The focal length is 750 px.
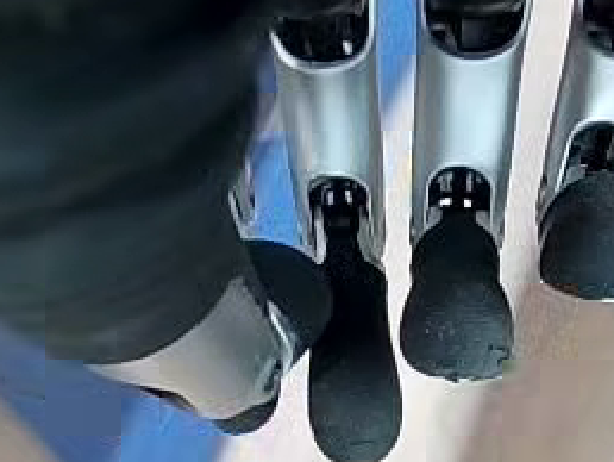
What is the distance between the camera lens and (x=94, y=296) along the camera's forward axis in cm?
6.6

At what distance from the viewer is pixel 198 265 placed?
2.96 inches

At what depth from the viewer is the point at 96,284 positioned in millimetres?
65

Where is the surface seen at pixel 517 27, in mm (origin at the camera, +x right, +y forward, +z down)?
(32, 121, -30)

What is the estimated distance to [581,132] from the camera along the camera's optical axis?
125 mm

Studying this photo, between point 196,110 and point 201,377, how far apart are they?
0.168ft

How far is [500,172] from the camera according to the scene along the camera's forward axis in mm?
135

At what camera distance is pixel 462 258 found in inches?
4.80

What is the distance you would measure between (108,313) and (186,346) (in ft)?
0.068

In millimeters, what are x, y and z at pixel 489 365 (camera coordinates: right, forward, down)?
(28, 115, 21)

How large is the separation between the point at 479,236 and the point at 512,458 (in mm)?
529

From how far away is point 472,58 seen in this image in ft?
0.398

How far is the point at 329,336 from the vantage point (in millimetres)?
118

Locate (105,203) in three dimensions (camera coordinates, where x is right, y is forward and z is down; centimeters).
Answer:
(-1.5, 5.8, -0.2)

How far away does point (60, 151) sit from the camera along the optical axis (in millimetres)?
51

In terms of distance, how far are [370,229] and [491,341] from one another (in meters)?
0.031
